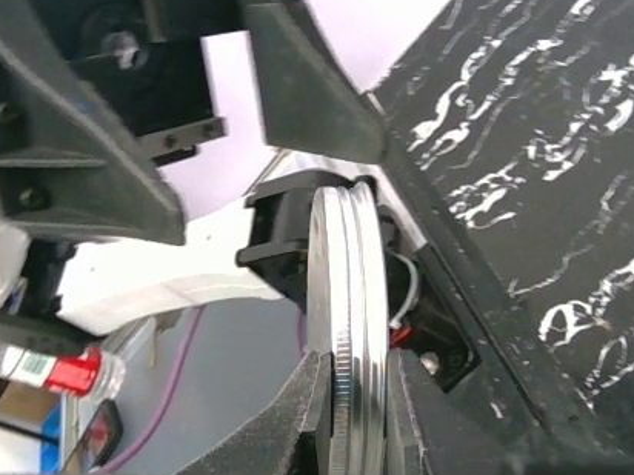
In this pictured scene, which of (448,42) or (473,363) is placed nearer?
(473,363)

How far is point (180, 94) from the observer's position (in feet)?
0.974

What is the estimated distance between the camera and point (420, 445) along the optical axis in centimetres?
8.8

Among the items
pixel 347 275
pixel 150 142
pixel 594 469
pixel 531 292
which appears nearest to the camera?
pixel 594 469

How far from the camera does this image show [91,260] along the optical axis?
0.554 meters

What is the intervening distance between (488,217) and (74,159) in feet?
1.145

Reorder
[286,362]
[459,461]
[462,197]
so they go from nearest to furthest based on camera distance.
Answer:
[459,461] < [462,197] < [286,362]

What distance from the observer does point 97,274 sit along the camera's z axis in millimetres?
543

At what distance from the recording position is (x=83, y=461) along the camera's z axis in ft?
2.631

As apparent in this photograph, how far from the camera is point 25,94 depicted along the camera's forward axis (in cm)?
23.2

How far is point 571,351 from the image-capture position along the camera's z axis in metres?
0.398

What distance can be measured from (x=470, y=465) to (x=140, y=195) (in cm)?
15.2

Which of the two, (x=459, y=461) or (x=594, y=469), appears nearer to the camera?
(x=594, y=469)

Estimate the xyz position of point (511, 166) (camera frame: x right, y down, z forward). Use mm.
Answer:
(150, -54, 507)

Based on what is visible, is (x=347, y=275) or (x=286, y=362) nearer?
(x=347, y=275)

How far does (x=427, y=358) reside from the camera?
47.5 centimetres

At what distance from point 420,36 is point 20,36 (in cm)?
52.6

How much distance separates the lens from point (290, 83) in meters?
0.288

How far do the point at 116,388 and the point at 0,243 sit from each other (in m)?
0.403

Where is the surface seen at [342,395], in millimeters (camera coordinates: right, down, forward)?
(5, 33, 137)

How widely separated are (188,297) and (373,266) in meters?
0.385

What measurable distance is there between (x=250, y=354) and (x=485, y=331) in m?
0.273

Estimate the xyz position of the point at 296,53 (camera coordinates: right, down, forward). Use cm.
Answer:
(-0.8, -7.5, 27.8)
